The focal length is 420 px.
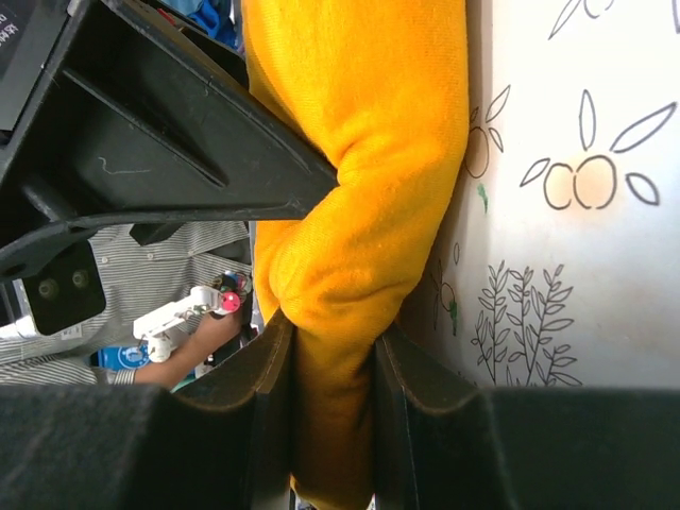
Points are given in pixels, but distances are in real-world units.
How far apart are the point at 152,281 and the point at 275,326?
38.09 inches

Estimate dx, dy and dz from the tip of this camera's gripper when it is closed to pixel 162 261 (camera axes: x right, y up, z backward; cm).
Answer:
(-42.0, 1.4, -83.4)

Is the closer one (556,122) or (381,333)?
(556,122)

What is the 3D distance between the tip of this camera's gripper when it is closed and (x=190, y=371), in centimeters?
82.4

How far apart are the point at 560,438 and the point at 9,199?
0.500ft

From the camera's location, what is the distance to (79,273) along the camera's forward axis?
0.205 metres

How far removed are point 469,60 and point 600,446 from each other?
0.300 ft

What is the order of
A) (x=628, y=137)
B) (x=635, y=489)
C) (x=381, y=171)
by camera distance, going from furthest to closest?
1. (x=381, y=171)
2. (x=628, y=137)
3. (x=635, y=489)

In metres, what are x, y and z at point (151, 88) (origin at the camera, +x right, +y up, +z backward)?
(-0.051, 0.047, -0.113)

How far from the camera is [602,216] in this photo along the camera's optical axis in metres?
0.067

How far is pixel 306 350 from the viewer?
0.108 meters

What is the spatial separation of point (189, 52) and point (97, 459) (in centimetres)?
10.3

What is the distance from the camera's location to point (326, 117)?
99mm

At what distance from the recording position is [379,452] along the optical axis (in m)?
0.098

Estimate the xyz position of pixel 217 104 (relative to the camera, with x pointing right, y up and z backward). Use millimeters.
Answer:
(-32, 41, -110)

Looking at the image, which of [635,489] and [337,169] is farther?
[337,169]

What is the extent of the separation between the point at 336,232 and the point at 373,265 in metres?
0.012

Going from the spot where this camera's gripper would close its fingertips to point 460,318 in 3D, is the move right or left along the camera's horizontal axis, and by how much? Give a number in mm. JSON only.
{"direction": "right", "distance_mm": 34}

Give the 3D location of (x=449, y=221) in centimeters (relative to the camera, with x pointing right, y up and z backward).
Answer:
(3.0, 1.0, -11.3)

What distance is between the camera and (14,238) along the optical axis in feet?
0.440

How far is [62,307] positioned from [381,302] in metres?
0.168

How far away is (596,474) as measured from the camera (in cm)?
3.0

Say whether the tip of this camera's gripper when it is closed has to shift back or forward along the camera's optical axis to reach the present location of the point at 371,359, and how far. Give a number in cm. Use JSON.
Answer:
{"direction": "back", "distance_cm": 3.7}

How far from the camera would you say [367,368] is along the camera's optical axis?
0.368 feet

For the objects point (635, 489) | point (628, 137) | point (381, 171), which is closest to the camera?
point (635, 489)

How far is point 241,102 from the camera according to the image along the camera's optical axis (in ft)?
0.350

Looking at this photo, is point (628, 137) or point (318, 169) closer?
point (628, 137)
